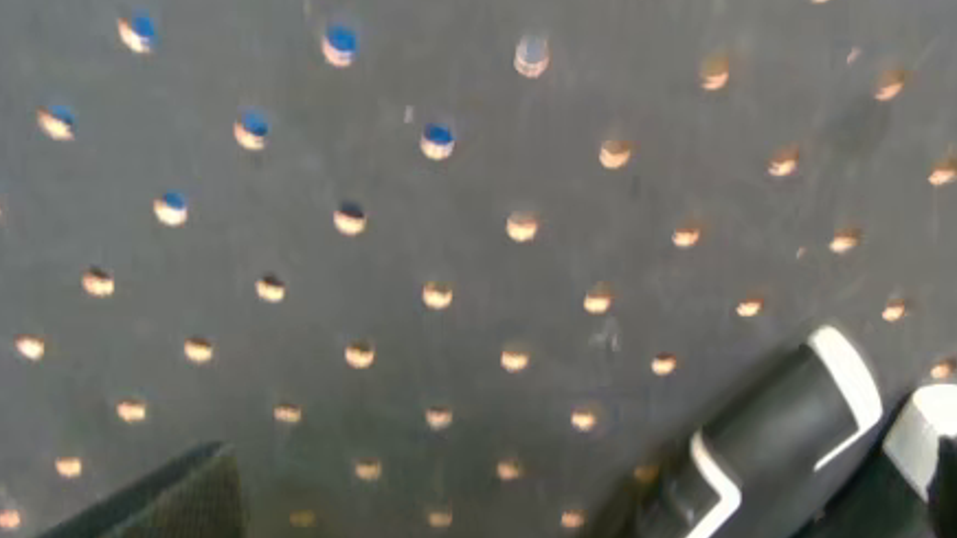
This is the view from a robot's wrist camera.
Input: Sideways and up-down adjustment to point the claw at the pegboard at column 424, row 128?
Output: left: 23 mm; up: 41 mm
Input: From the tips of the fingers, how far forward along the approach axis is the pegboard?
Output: 27 mm
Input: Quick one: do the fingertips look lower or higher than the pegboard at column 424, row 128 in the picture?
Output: lower
